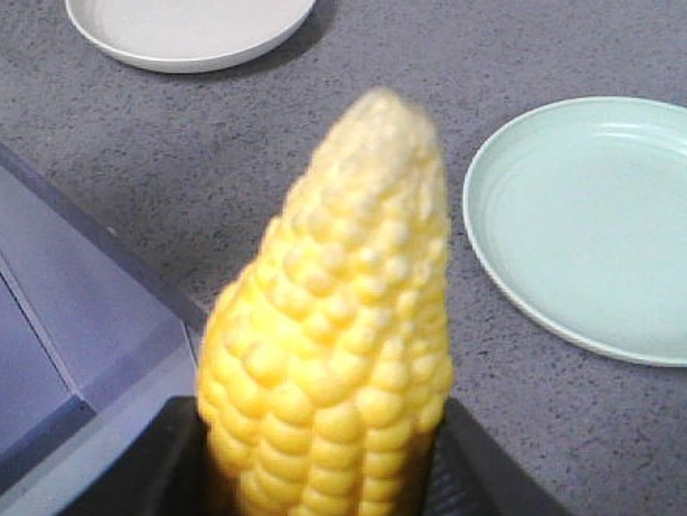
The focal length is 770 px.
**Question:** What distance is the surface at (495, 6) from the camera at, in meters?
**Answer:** Around 0.638 meters.

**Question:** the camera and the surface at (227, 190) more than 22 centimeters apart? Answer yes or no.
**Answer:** yes

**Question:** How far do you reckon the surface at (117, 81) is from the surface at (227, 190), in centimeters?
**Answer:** My estimate is 15.0 centimeters.

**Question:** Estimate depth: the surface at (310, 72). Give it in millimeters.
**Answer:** About 592 millimeters.

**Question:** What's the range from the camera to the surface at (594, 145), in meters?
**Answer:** About 0.528 meters.

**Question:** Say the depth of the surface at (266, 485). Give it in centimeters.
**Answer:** 10.1 centimeters.

